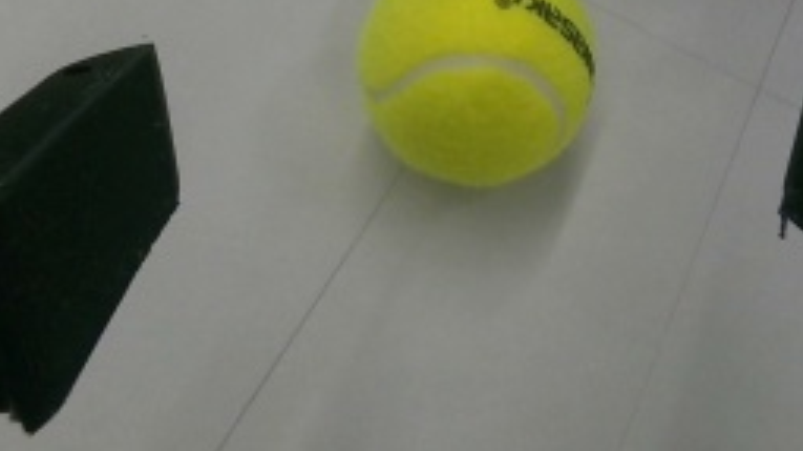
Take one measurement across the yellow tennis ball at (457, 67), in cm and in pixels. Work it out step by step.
Real size ≈ 6.1 cm
Edges: (360, 67), (593, 67)
Size in the image = 593 − 360 = 233 px
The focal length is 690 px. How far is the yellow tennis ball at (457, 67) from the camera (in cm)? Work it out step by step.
Depth = focal length × real size ÷ size in the image = 690 × 6.1 ÷ 233 = 18.1 cm
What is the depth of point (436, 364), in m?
0.189
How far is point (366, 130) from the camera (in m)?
0.221
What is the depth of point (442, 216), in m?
0.210
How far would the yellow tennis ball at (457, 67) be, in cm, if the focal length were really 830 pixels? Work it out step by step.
Depth = focal length × real size ÷ size in the image = 830 × 6.1 ÷ 233 = 21.7 cm
